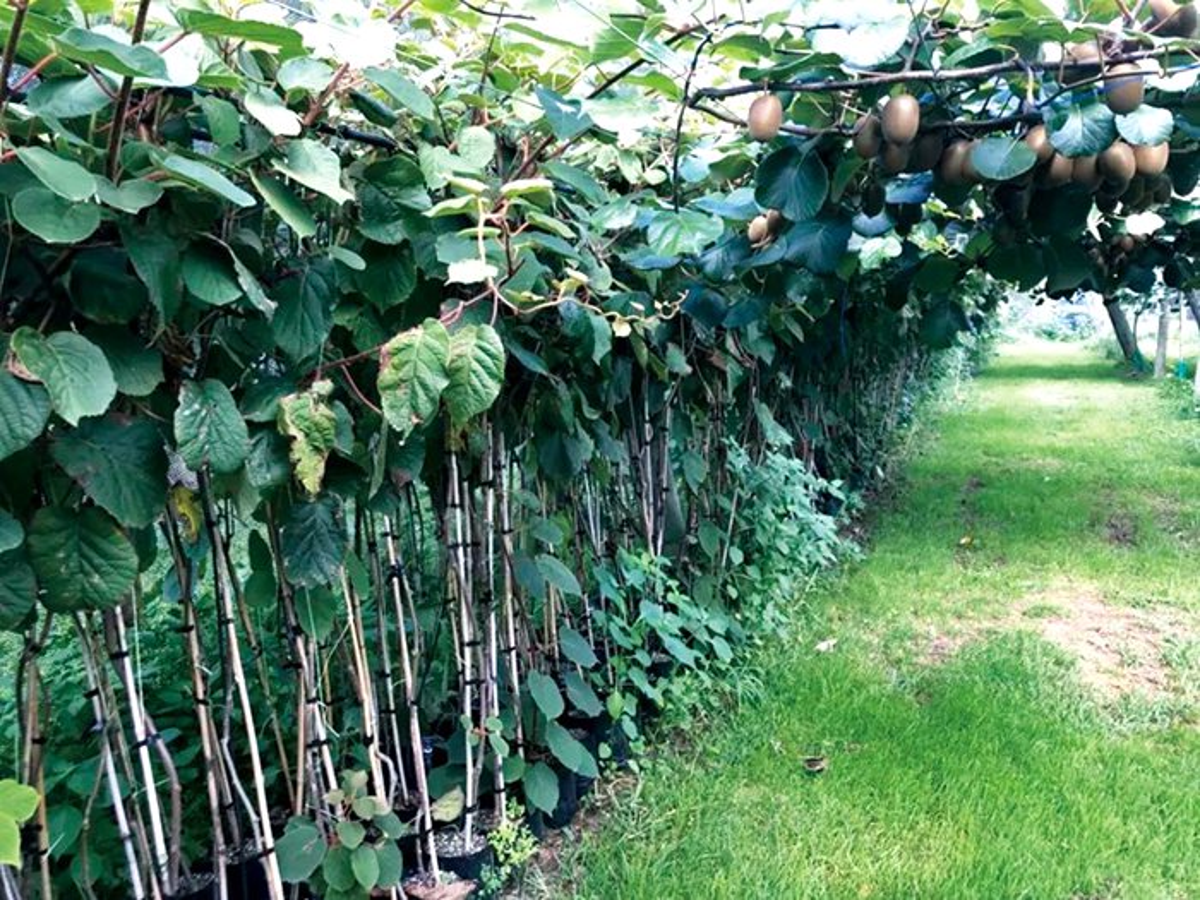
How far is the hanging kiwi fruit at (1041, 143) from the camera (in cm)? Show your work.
Opposite edges: (1032, 127), (1045, 162)
Actual size ≈ 5.7 cm
Size in the image = √((1045 - 1032)² + (162 - 127)²) = 37 px
Focal length ≈ 910 px
Distance from the camera = focal length × actual size / size in the image = 910 × 5.7 / 37 = 140.2 cm
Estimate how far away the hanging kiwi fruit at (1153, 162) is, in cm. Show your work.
Opposite edges: (1134, 156), (1169, 156)
Actual size ≈ 5.3 cm
Size in the image = 1169 - 1134 = 35 px
Distance from the camera = focal length × actual size / size in the image = 910 × 5.3 / 35 = 137.8 cm
